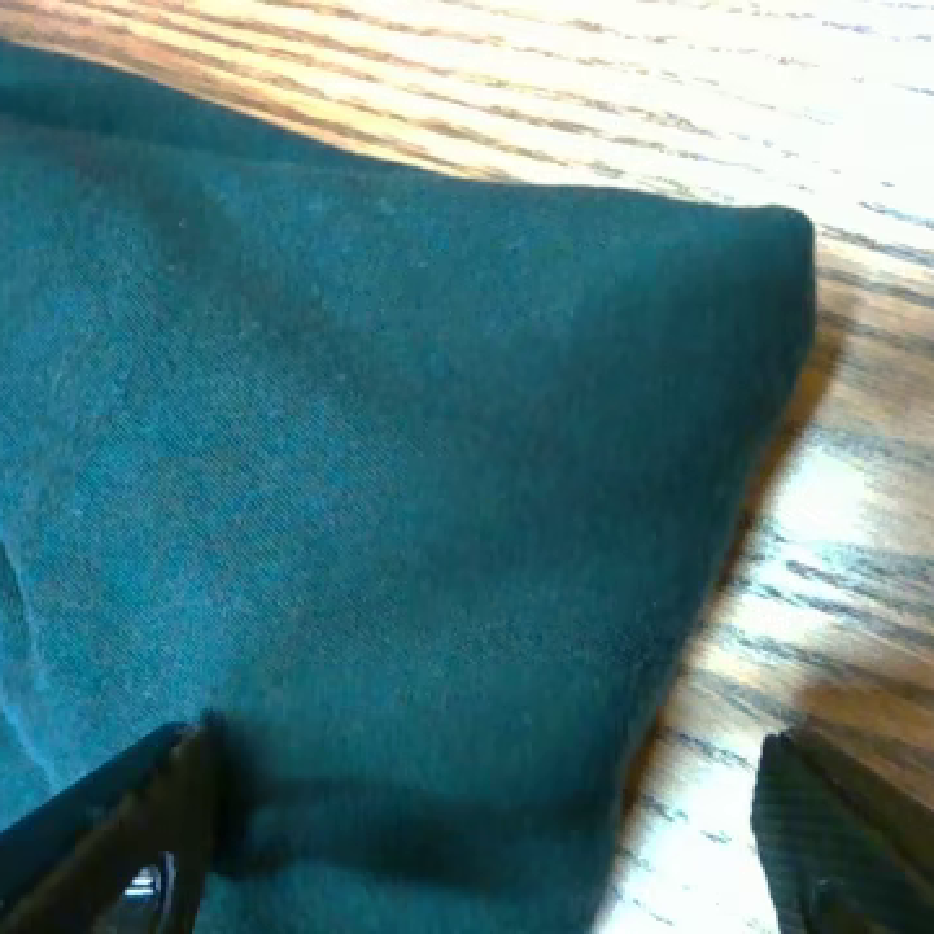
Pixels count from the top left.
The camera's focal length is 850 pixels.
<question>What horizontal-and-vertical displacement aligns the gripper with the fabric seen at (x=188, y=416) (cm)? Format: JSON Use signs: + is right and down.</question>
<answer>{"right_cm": -3.9, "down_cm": -3.0}</answer>
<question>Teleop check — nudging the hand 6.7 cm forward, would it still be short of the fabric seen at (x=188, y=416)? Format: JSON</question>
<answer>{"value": false}</answer>
